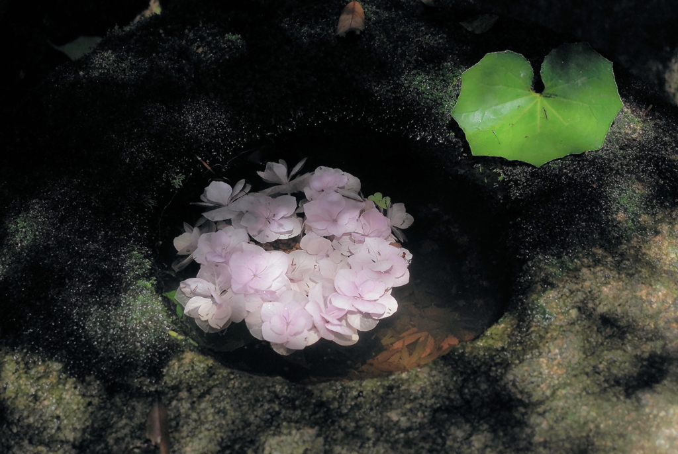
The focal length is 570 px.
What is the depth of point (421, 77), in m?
0.473
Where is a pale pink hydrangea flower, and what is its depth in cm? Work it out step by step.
Pixel: (212, 299)
Edges: (194, 278), (230, 323)
Apparent size = √((230 − 194)² + (323 − 278)²) = 58 px
Real size ≈ 3.8 cm
Distance from the camera = focal length × real size ÷ apparent size = 570 × 3.8 ÷ 58 = 37.3 cm
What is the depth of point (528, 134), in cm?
42.4
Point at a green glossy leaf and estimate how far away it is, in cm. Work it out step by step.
Pixel: (533, 113)
Edges: (452, 116), (618, 94)
Apparent size = √((618 − 452)² + (116 − 94)²) = 167 px
Real size ≈ 12.7 cm
Distance from the camera = focal length × real size ÷ apparent size = 570 × 12.7 ÷ 167 = 43.3 cm
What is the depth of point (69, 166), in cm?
42.7
